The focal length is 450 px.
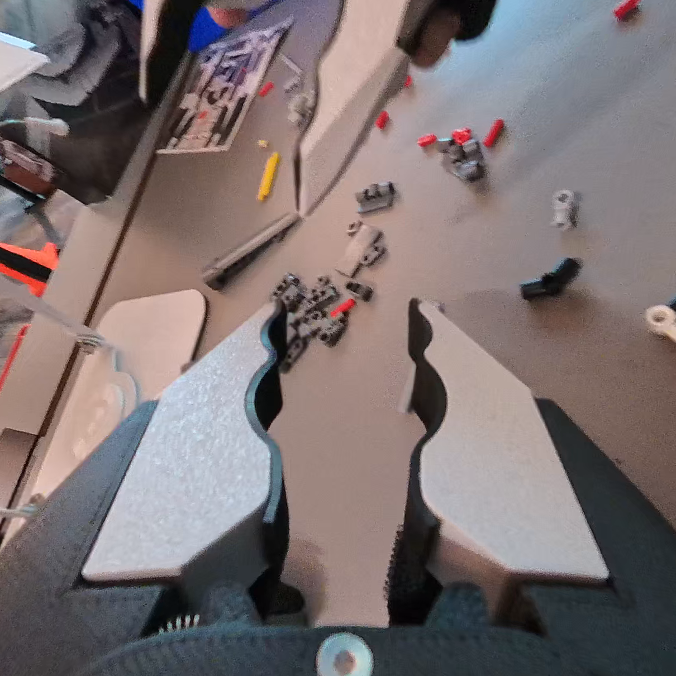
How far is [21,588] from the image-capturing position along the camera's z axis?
2.37 inches

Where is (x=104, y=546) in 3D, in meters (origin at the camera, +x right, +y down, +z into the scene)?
(-0.034, 0.030, 0.065)

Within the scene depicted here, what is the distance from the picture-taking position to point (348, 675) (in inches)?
2.00

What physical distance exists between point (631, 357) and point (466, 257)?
0.089 metres

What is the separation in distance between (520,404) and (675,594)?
0.129ft

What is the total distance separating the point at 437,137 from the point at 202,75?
0.396 metres

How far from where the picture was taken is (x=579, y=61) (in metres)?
0.229

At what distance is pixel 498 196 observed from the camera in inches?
8.91

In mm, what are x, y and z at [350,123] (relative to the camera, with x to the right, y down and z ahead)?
(5, -70, 150)

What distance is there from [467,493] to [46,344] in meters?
0.565

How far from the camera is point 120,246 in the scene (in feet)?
1.647

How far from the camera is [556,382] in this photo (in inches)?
6.89

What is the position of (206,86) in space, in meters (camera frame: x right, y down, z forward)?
(-0.146, -0.283, 0.521)

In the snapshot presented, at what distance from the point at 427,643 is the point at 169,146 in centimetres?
57.0

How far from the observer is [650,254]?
17.3 cm

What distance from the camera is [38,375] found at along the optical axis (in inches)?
19.53

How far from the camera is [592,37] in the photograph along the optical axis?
9.03 inches
